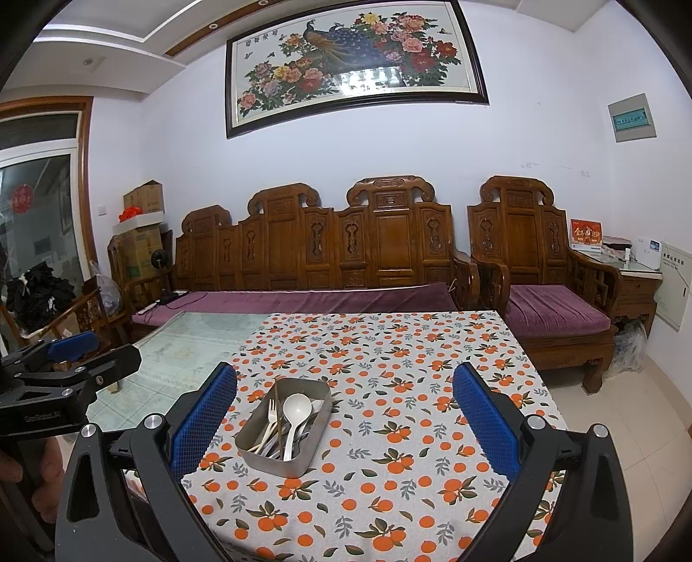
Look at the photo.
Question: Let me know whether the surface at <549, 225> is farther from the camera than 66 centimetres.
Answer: Yes.

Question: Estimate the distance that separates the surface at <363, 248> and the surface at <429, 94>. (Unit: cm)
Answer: Around 108.7 centimetres.

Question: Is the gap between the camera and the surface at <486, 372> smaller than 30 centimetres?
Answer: No.

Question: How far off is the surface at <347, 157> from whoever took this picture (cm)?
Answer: The surface at <347, 157> sits about 150.7 centimetres away.

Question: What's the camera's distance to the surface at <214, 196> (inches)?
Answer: 70.7 inches, roughly.

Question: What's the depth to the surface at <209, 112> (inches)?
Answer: Estimated at 61.9 inches.

